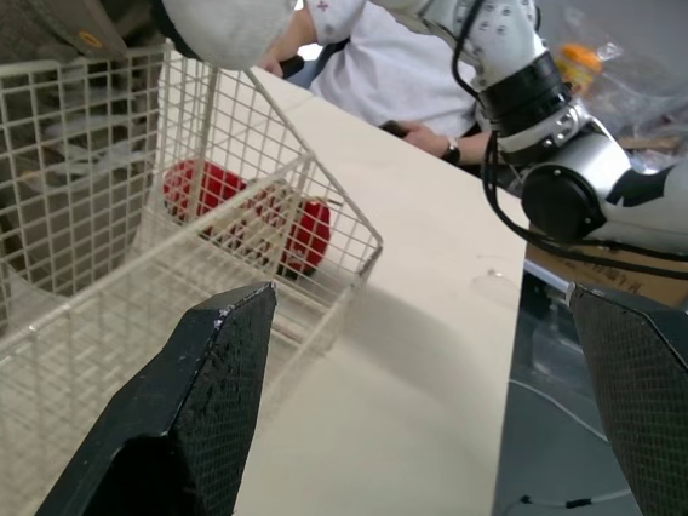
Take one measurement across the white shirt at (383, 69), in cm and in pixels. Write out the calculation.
Actual size: about 44.6 cm
Edge pixels: (315, 26), (472, 126)
Apparent size = sqrt((472 - 315)^2 + (126 - 26)^2) = 186 px
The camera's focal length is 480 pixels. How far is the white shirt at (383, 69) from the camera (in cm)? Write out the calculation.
Distance = focal length * actual size / apparent size = 480 * 44.6 / 186 = 115.1 cm
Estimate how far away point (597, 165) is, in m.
0.341
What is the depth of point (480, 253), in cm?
58.3
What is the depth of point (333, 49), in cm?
121.6
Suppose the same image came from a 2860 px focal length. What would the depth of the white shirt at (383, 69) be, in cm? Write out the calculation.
Distance = focal length * actual size / apparent size = 2860 * 44.6 / 186 = 685.8 cm
